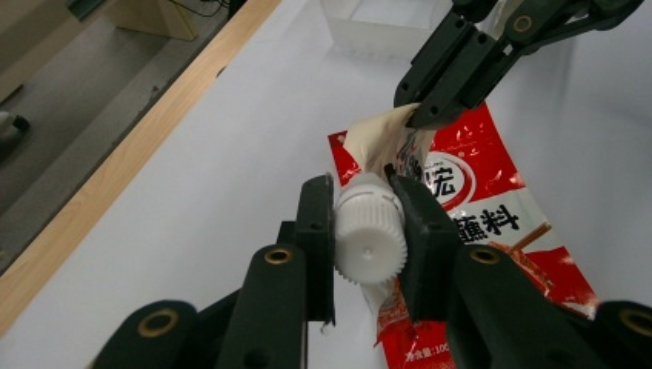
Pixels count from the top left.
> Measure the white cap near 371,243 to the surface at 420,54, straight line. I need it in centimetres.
8.3
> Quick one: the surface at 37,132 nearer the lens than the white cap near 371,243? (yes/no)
No.
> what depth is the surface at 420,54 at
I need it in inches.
5.1
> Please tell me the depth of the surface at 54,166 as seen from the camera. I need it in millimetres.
1315
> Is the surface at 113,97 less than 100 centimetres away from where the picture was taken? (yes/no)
No.
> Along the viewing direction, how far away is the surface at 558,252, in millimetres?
251
